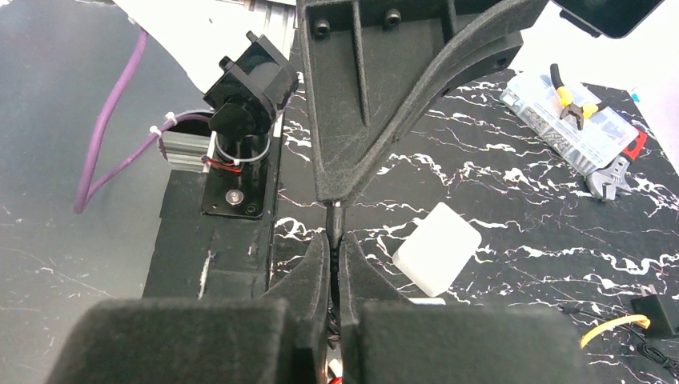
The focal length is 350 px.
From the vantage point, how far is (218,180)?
412 mm

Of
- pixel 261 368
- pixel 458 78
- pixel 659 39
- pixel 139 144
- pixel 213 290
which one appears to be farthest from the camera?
pixel 659 39

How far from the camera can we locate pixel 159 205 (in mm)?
388

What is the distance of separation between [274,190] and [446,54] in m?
0.33

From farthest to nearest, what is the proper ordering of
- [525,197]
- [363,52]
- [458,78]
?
[525,197], [458,78], [363,52]

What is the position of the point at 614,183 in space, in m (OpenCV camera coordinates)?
(0.435, -0.019, 0.543)

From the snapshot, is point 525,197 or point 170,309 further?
point 525,197

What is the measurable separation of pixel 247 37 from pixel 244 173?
6.28 inches

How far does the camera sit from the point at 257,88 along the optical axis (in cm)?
31.9

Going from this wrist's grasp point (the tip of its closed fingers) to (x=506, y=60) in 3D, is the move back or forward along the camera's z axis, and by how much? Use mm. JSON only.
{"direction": "forward", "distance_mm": 20}

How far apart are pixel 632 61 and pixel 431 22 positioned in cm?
79.2

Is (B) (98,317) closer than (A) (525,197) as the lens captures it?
Yes

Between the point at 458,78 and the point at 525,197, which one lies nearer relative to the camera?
the point at 458,78

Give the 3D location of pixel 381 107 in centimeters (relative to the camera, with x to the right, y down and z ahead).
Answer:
(1.7, -3.6, 14.0)

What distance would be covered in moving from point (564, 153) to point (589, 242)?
6.08 inches

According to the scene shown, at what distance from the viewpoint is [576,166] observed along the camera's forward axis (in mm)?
559

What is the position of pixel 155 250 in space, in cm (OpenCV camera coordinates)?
(-19.3, 5.7, 36.2)

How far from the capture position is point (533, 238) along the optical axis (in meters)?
0.48

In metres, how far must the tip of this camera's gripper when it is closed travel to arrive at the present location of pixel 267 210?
0.28

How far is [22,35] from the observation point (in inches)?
18.27

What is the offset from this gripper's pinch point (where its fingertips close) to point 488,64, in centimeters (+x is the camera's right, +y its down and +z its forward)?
(7.9, -8.1, 1.8)

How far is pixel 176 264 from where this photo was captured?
0.36 meters

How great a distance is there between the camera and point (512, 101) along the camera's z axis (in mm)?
595

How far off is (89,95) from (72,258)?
221 mm

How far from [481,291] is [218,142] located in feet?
1.19

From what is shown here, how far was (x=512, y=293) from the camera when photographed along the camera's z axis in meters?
0.43

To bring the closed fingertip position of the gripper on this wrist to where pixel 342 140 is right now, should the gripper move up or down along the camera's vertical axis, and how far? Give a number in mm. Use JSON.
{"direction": "up", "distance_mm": 40}
